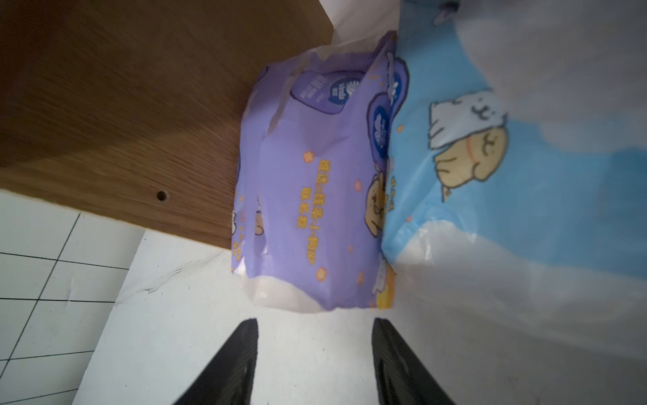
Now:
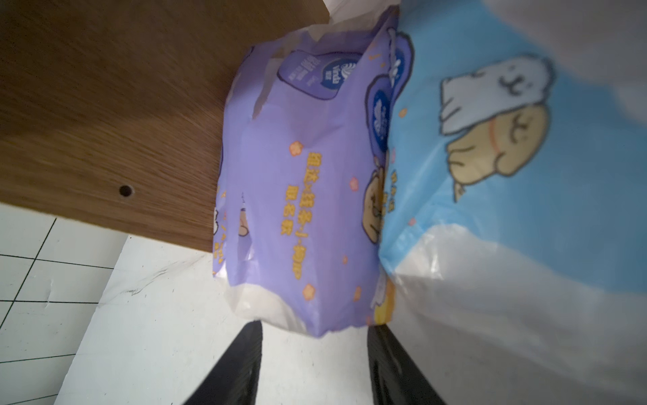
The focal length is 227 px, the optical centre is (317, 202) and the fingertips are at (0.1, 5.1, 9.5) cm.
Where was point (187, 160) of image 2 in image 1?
[211, 168]
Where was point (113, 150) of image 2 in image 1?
[152, 161]
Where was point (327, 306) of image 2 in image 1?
[336, 286]
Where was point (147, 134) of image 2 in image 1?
[178, 146]
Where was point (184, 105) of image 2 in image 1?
[208, 119]
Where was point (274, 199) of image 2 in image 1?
[290, 199]
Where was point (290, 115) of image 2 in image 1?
[303, 129]
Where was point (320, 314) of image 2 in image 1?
[330, 292]
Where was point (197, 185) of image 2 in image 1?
[219, 190]
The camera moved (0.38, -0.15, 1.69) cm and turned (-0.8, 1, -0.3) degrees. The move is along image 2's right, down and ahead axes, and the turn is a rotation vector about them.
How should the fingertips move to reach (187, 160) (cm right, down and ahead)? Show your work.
Same point in image 1: (211, 168)
Lens distortion: small
With the camera's turn undone = (211, 168) rotated by (0.8, -1, 0.3) degrees = (206, 164)
Disparity in x = 206 - 187 = 19 px
Pixels from centre = 206 - 317 = -111 px
Depth = (focal length * move right - pixels from centre * move ahead) / disparity = (227 * 0.38 - (-111) * 1.69) / 19 = (86.26 - (-187.59)) / 19 = 273.85 / 19 = 14.4 cm
Right of the camera: about -8.2 cm
Down from the camera: about -2.5 cm
From the fingertips = (right, down, depth) - fingertips = (-8.2, -2.5, 14.4) - (0.1, 5.1, 9.5) = (-8.3, -7.6, 4.9) cm
Between the fingers? no
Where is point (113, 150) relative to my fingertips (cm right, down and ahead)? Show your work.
Same point in image 1: (152, 161)
Lens distortion: small
With the camera's turn undone = (152, 161) rotated by (0.8, -1, 0.3) degrees = (146, 156)
Disparity in x = 146 - 113 = 33 px
Pixels from centre = 146 - 317 = -171 px
Depth = (focal length * move right - pixels from centre * move ahead) / disparity = (227 * 0.38 - (-171) * 1.69) / 33 = (86.26 - (-288.99)) / 33 = 375.25 / 33 = 11.4 cm
Right of the camera: about -10.3 cm
Down from the camera: about -2.4 cm
From the fingertips = (right, down, depth) - fingertips = (-10.3, -2.4, 11.4) - (0.1, 5.1, 9.5) = (-10.4, -7.5, 1.9) cm
Between the fingers? no
